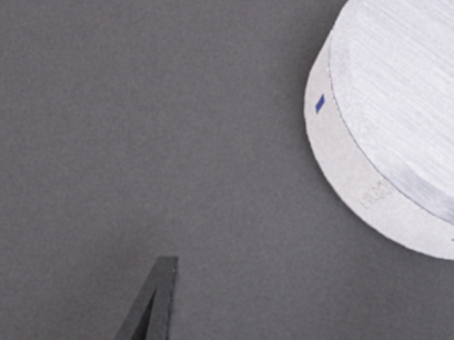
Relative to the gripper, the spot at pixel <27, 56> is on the left.
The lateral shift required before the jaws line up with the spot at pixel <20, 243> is 0.075 m to the left.
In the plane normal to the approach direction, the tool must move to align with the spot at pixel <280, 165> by 0.003 m to the left and 0.000 m up.
